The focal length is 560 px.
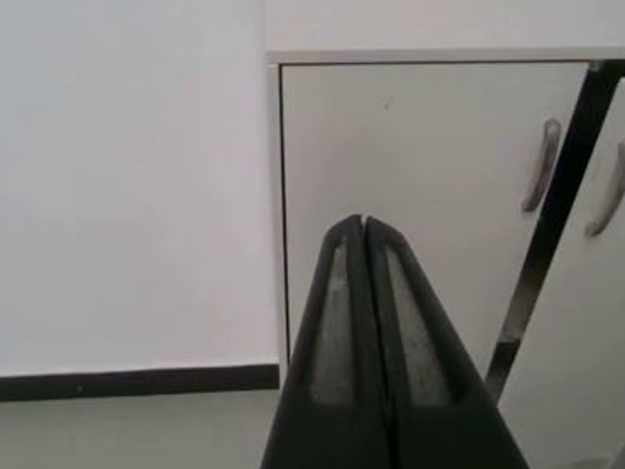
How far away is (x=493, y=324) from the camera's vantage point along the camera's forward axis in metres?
0.580

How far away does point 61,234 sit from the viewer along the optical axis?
2.547ft

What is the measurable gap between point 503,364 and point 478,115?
34.5cm

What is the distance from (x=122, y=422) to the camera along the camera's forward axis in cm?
95.1

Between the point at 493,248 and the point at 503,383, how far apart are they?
21.4 cm

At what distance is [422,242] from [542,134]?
13.3cm

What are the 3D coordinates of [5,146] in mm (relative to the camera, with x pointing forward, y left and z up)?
(692, 381, 109)

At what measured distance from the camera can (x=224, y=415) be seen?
96.5cm

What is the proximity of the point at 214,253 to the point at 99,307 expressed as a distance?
0.707 ft

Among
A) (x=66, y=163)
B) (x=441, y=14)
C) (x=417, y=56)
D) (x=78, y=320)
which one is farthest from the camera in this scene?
(x=78, y=320)

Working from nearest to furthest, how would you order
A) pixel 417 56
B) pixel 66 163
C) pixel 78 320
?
pixel 417 56
pixel 66 163
pixel 78 320

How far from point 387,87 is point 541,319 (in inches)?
12.26

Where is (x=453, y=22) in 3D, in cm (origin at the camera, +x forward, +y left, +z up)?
(43.8, -11.0, 16.5)

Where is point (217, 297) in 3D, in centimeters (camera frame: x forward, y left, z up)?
(87.0, 15.0, -10.0)

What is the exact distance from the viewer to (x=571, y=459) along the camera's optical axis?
2.526 feet

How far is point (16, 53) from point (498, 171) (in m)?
0.536

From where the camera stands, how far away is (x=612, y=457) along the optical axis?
76.4cm

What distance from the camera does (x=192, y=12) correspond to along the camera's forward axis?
617 millimetres

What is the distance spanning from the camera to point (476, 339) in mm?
590

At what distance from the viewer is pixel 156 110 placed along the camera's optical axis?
67.9cm

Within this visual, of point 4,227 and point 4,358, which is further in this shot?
point 4,358

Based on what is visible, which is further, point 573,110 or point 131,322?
point 131,322
